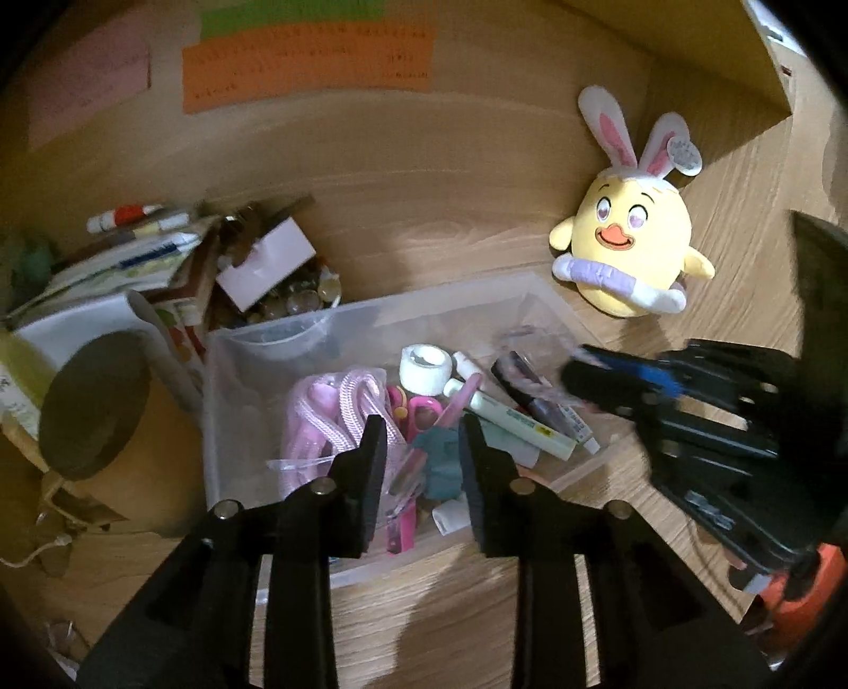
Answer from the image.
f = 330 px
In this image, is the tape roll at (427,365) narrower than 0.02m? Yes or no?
No
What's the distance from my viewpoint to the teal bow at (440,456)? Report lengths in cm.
17cm
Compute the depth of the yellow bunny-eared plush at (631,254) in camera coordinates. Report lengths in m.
0.28m
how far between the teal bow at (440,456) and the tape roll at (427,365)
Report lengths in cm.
8cm
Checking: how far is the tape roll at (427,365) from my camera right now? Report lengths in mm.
236mm
